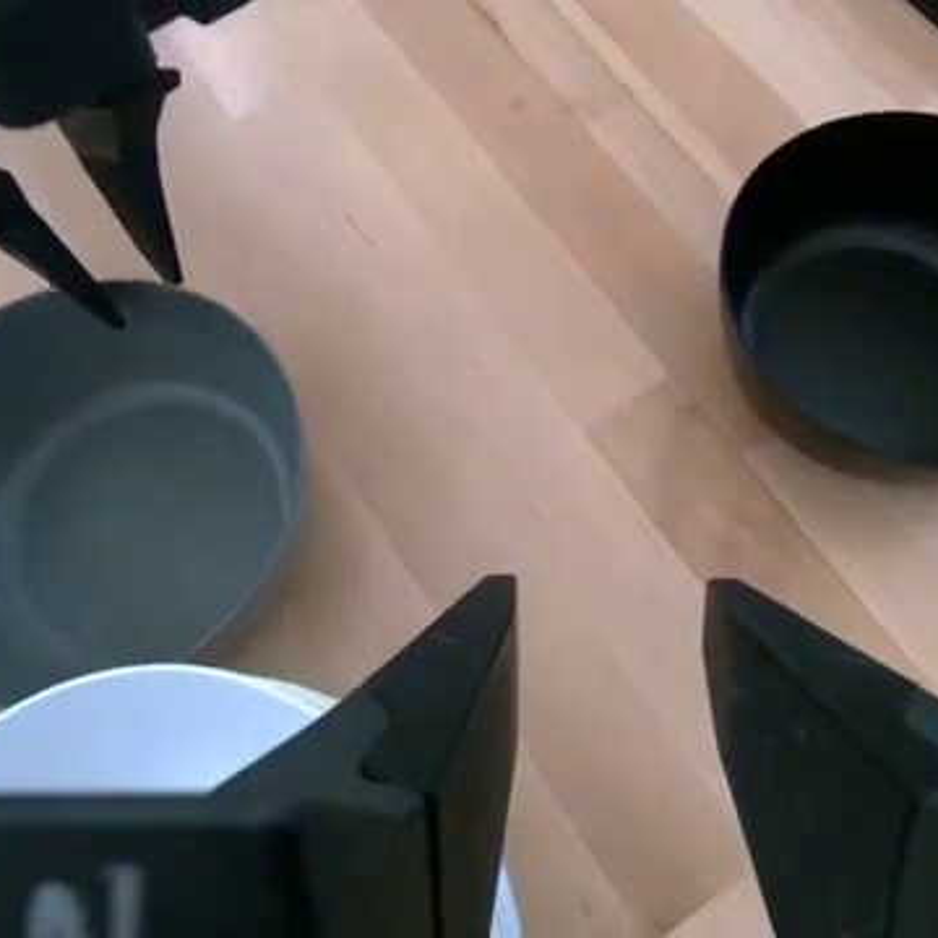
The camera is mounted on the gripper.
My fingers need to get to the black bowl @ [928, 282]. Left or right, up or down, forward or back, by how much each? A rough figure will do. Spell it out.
right: one hundred sixty-two millimetres, up: two millimetres and forward: two hundred ninety-five millimetres
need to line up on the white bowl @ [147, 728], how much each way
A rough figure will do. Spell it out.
left: one hundred fourteen millimetres and down: eighty-one millimetres
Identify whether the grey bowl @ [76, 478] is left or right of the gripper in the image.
left
